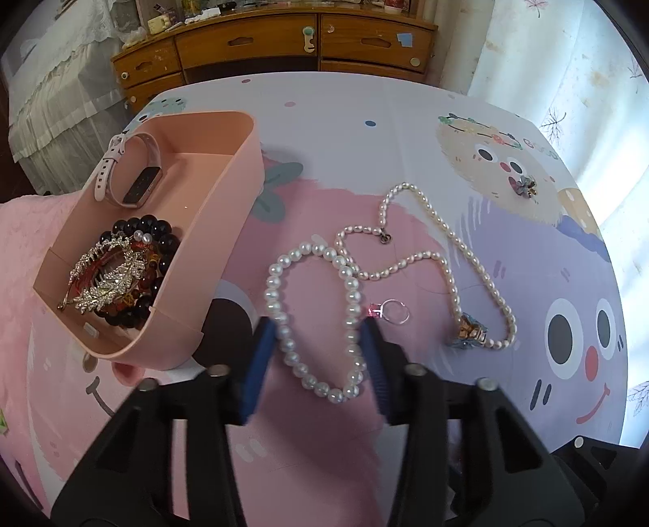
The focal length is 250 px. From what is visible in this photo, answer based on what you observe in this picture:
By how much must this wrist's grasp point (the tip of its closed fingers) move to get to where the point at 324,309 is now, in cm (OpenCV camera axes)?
(0.4, -0.4, 0.6)

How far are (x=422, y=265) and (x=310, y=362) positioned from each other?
3.56 inches

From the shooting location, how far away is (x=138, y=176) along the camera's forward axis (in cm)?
17.6

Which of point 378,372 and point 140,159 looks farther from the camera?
point 140,159

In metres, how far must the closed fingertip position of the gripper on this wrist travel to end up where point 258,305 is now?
0.035

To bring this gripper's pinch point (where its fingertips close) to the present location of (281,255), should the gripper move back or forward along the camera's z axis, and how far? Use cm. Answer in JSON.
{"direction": "forward", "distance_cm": 2.1}

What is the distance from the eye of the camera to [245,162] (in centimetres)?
13.9

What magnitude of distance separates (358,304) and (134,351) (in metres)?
0.117

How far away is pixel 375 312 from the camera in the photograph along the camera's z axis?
135 millimetres

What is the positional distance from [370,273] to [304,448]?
0.350 ft

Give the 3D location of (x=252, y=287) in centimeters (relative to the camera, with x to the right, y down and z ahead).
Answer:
(-3.9, 1.9, 14.2)

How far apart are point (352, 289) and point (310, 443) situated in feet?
0.296

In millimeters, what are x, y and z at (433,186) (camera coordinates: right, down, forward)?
(93, -55, 181)

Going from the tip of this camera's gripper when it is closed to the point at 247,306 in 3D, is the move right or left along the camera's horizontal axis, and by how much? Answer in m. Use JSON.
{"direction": "left", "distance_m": 0.040}

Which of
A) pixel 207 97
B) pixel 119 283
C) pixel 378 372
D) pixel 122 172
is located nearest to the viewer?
pixel 378 372

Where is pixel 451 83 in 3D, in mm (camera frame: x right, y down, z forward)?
(342, -441, 460)

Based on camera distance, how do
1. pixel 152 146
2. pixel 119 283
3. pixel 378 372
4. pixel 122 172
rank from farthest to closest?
pixel 152 146 → pixel 122 172 → pixel 119 283 → pixel 378 372

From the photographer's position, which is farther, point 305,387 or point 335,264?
point 335,264

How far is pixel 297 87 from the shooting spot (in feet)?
0.860

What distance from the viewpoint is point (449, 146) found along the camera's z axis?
0.692 ft

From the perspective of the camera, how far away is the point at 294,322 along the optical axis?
0.434 ft

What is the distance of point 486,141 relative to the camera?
0.224 metres

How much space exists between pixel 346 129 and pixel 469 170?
12.4 cm

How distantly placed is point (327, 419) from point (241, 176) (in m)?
0.146

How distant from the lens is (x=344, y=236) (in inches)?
6.23

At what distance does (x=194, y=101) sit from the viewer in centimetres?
26.1
